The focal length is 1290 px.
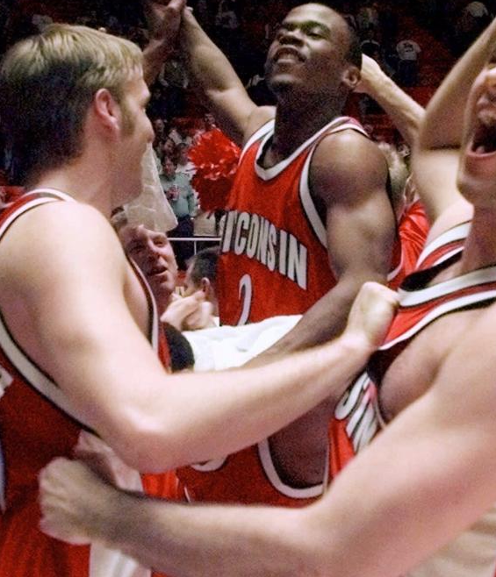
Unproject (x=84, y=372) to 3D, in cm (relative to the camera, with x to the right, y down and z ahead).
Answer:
(-23, 12, 180)

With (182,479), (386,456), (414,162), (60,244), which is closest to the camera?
(386,456)

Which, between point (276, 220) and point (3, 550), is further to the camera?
point (276, 220)

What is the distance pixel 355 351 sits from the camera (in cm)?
187

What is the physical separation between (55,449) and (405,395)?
58 cm

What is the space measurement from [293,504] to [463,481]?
1.87 m

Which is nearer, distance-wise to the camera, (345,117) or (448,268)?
(448,268)

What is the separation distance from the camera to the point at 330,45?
386 centimetres

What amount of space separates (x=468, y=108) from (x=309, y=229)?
1.58m

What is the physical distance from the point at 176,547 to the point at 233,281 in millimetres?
2316

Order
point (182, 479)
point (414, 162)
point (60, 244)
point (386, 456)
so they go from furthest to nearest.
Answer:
1. point (182, 479)
2. point (414, 162)
3. point (60, 244)
4. point (386, 456)

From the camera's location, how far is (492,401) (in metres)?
1.61

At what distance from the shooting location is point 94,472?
1.83 m

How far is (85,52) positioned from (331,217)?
1404 millimetres

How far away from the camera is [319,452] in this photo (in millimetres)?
3421

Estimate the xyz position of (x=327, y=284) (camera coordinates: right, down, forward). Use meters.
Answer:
(0.22, -0.01, 3.66)

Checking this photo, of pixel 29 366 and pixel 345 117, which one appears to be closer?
pixel 29 366

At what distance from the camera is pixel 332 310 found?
10.5ft

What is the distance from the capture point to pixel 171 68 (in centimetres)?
1712

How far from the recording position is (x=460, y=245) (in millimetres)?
2240

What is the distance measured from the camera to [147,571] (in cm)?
218

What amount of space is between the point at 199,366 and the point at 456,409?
42.6 inches

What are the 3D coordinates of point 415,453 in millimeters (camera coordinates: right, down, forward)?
(207, 205, 1589)
